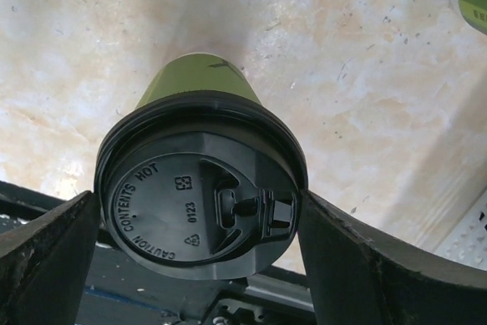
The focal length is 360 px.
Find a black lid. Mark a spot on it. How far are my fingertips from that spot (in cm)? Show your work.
Where the fingertips would meet: at (197, 196), depth ≈ 14.9 cm
Black lid: at (200, 177), depth ≈ 13.2 cm
Forward = object depth - fingertip depth = 13.2 - 14.9 = -1.7 cm
Right of the fingertips ≈ 0.2 cm
Down from the fingertips ≈ -0.9 cm
Total distance = sqrt(forward^2 + right^2 + down^2) = sqrt((-1.7)^2 + 0.2^2 + (-0.9)^2) = 1.9 cm
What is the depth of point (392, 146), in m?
0.271
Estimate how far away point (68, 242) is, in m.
0.109
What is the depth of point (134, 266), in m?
0.329
